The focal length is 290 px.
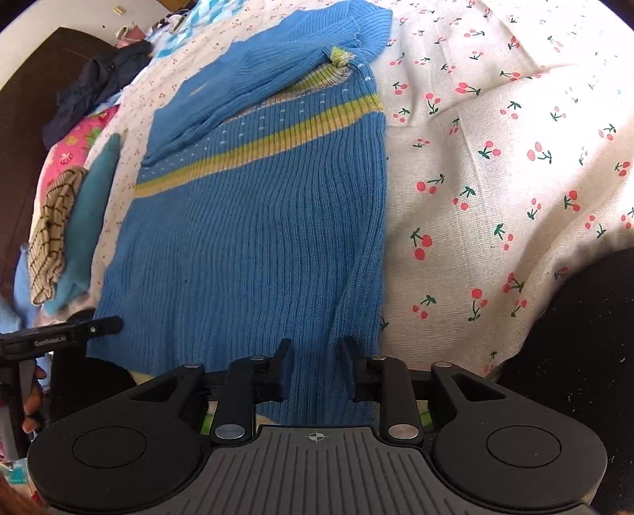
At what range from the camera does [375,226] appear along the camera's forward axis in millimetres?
160

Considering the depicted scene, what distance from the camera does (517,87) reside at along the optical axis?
0.117 metres

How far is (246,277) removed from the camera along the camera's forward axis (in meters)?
0.198

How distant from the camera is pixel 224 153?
255 mm

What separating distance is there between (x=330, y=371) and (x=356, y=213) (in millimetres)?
92

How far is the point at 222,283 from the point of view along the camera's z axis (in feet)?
0.684

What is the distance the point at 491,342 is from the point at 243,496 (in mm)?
136

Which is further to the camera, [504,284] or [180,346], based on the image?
[180,346]

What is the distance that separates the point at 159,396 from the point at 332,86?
244 mm

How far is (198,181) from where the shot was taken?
26.1cm

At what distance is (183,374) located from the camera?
0.260ft

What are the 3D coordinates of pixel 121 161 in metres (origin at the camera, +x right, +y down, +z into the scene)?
(-0.365, -0.208, 0.431)

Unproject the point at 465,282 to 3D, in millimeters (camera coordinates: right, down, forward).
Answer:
(75, 4, 138)

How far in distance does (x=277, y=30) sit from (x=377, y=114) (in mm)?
253

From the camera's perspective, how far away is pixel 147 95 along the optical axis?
1.708 feet

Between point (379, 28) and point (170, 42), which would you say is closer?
point (379, 28)

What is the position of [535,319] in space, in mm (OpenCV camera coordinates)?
(108, 23, 117)

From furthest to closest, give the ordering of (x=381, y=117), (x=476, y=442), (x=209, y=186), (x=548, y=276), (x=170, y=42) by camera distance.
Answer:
(x=170, y=42) → (x=209, y=186) → (x=381, y=117) → (x=548, y=276) → (x=476, y=442)

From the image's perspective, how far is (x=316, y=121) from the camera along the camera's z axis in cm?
20.8

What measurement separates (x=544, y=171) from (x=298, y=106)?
194 mm

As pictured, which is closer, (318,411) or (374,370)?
(374,370)

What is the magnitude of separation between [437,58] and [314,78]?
0.107m

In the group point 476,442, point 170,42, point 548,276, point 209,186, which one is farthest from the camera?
point 170,42
